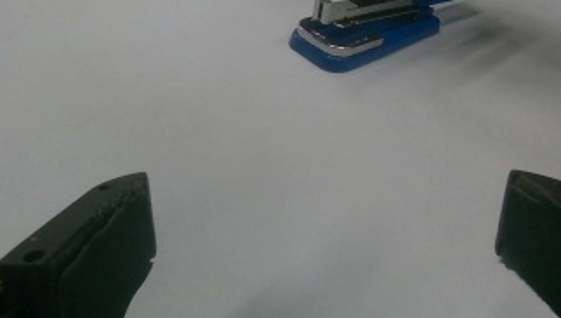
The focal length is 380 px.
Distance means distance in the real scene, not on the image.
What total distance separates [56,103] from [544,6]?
1.520ft

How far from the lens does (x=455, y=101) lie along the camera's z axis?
25.2 centimetres

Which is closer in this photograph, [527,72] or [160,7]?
[527,72]

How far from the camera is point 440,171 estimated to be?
20.3 centimetres

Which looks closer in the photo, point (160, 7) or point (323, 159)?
point (323, 159)

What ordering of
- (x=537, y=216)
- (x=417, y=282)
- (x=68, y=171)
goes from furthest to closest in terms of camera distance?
(x=68, y=171) → (x=417, y=282) → (x=537, y=216)

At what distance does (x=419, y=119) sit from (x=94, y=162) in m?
0.19

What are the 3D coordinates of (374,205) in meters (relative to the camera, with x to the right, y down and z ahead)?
(0.046, 0.023, 0.182)

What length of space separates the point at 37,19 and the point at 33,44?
37mm

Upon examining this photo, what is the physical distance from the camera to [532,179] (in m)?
0.08

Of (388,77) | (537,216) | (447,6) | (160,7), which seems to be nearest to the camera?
(537,216)

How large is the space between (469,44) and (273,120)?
201 mm

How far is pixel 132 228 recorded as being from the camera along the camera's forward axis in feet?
0.26

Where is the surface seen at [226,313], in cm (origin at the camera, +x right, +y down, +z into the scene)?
(-2.0, 5.8, 14.0)

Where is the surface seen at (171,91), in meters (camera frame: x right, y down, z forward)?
(-0.068, -0.042, 0.236)

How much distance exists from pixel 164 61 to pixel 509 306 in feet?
0.79

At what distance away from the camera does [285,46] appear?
0.29m

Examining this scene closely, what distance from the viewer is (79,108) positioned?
0.22 metres

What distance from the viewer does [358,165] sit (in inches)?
7.92

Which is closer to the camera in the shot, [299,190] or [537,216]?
[537,216]

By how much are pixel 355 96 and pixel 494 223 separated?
0.11 metres

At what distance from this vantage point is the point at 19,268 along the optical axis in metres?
0.06

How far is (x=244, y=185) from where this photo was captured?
0.608 feet
